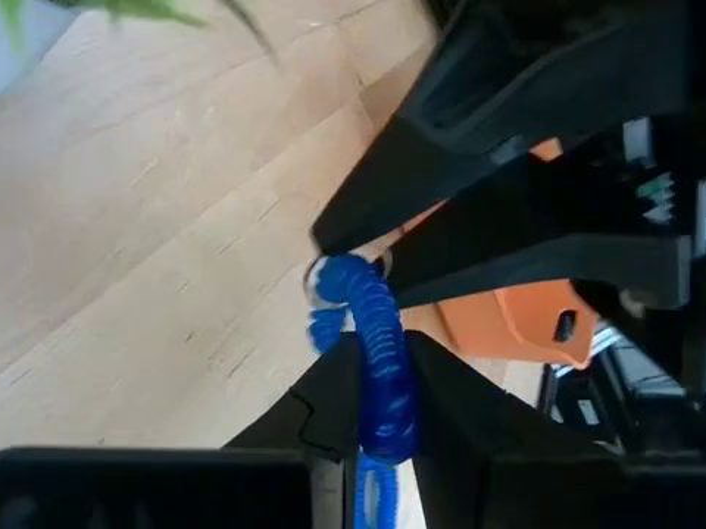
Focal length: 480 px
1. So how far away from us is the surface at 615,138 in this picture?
Approximately 5.1 in
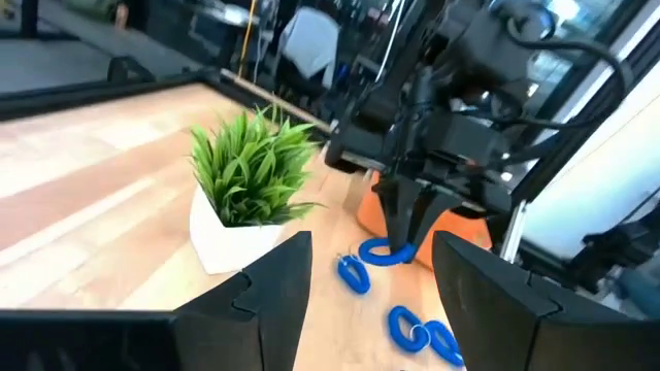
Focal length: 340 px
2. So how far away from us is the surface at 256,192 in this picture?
Approximately 10.8 in
